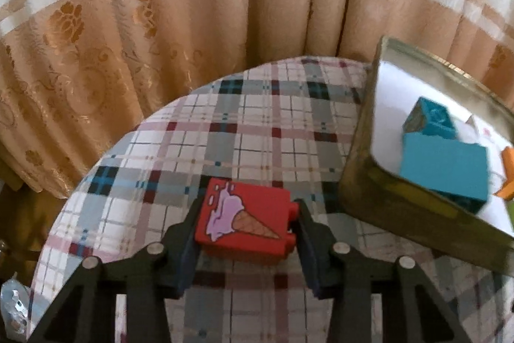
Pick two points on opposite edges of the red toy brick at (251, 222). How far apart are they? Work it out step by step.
Actual size ≈ 3.8 cm
Edges: (199, 215), (287, 228)
Size in pixels = sqrt((287 - 199)^2 + (228 - 215)^2) = 89 px
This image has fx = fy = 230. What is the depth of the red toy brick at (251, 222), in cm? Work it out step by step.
Depth = focal length * actual size / size in pixels = 230 * 3.8 / 89 = 9.8 cm
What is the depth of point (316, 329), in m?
0.091
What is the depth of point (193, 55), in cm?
37.5
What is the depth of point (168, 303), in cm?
9.6
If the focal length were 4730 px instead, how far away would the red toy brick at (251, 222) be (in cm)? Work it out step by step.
Depth = focal length * actual size / size in pixels = 4730 * 3.8 / 89 = 202.0 cm
